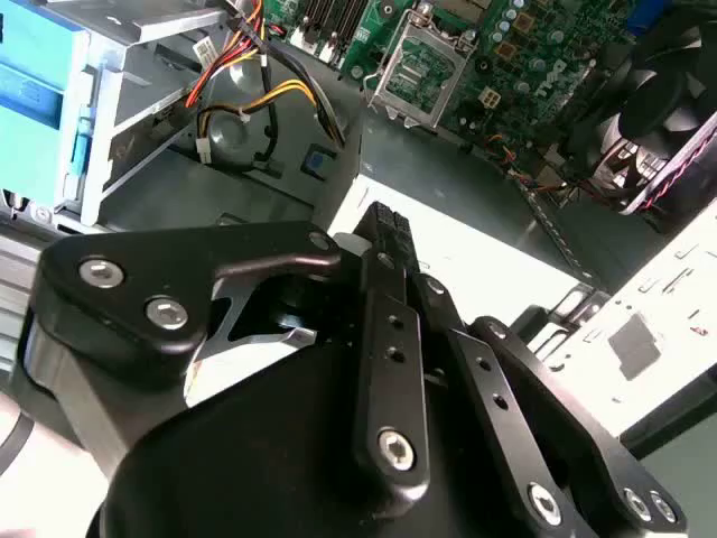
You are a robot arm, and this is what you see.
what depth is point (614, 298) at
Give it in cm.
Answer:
21.6
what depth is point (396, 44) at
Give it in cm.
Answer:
29.0
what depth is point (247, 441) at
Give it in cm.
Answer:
6.4
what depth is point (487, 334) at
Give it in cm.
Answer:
11.8
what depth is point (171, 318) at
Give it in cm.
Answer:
7.2
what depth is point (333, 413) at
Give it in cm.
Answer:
7.6
